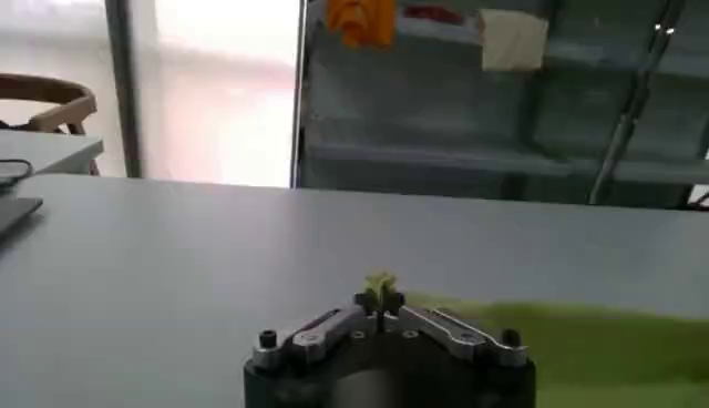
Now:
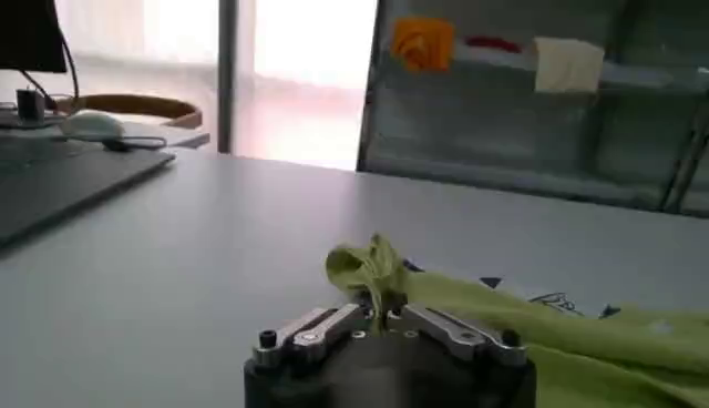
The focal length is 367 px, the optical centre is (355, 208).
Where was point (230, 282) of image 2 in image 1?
out of view
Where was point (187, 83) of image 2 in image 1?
[74, 58]
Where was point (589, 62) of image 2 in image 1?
[535, 37]
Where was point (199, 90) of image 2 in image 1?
[90, 66]
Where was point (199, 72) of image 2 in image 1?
[88, 44]
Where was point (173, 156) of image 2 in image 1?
[38, 202]
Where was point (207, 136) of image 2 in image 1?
[99, 146]
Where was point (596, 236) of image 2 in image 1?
[591, 263]
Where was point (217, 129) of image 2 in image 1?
[119, 116]
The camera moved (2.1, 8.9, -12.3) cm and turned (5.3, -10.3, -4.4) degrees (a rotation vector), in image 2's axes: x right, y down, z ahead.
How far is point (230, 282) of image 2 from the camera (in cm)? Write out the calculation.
Match in image 1: out of view, so can't triangulate
Estimated depth: about 27.3 cm
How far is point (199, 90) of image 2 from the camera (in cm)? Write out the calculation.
Match in image 1: (90, 66)
Lens distortion: small
Without the rotation = (90, 66) rotated by (-5.3, 10.3, 4.4) degrees = (194, 101)
Disparity in y = 101 - 90 = 11 px
Pixels from centre = 101 - 208 = -107 px
Depth = (focal length * move down - pixels from centre * move ahead) / disparity = (367 * 8.9 - (-107) * (-12.3)) / 11 = (3266.3 - 1316.1) / 11 = 1950.2 / 11 = 177.3 cm
